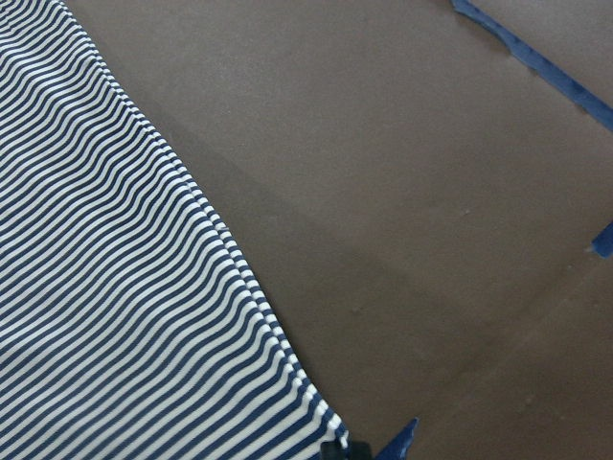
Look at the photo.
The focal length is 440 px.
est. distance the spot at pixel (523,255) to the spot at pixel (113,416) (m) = 0.21
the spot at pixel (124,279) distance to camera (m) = 0.23
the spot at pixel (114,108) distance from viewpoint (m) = 0.25
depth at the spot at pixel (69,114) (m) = 0.26
